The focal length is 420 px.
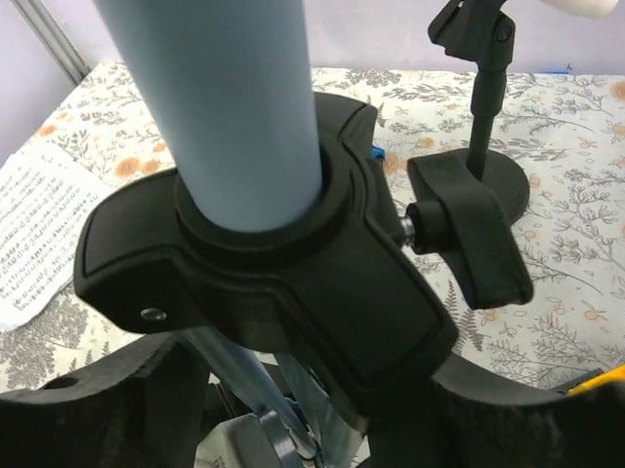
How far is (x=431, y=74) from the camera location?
0.59m

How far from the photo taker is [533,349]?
358 millimetres

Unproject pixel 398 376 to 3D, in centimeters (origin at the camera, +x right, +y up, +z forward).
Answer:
(1.4, -2.3, 6.8)

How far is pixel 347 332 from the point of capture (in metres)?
0.07

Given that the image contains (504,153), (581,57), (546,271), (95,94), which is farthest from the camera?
(95,94)

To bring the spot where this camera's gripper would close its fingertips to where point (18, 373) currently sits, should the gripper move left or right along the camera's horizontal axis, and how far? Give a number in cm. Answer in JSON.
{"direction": "left", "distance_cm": 30.4}

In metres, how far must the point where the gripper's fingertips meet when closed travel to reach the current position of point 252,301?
0.07

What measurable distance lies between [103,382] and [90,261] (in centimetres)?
2.7

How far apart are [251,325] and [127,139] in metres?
0.63

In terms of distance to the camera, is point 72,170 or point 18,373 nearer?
point 18,373

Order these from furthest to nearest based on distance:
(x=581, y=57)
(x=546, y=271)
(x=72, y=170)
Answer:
(x=72, y=170) → (x=581, y=57) → (x=546, y=271)

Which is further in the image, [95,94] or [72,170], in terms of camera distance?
[95,94]

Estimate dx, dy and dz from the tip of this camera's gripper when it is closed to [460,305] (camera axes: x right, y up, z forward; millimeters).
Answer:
(144, -45, 242)

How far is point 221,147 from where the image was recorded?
0.07 m

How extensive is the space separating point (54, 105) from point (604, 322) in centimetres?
90.6

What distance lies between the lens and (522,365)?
0.35m

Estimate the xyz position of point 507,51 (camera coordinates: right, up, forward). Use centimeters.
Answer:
(14.3, 13.5, 32.0)

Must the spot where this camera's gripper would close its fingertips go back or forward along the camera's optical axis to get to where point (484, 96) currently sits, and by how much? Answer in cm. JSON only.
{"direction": "forward", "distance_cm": 20.3}

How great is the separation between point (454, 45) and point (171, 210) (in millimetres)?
288

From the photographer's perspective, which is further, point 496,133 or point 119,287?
point 496,133

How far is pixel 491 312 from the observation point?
1.251 feet

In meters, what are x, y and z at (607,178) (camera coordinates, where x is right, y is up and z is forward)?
(0.295, 0.055, 0.441)

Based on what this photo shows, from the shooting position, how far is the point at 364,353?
6.9 cm

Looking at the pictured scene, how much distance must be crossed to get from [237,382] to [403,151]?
43.7 cm

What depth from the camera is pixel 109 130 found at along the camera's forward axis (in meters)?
0.65

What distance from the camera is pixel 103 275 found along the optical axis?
7.6 centimetres

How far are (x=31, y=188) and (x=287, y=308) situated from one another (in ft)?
2.22
